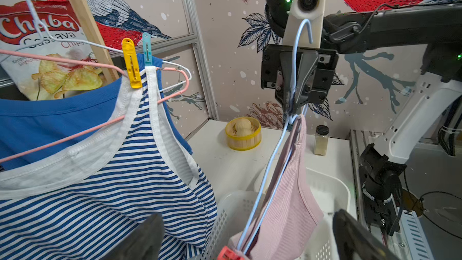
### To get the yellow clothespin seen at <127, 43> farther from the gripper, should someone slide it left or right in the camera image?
left

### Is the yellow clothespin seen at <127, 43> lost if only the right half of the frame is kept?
yes

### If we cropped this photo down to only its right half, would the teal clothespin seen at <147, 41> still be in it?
no

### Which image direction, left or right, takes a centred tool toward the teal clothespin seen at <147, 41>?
left

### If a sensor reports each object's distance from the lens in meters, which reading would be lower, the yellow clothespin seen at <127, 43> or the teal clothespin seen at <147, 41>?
the yellow clothespin

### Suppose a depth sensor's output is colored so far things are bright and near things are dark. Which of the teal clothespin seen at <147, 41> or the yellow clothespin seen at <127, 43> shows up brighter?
the teal clothespin

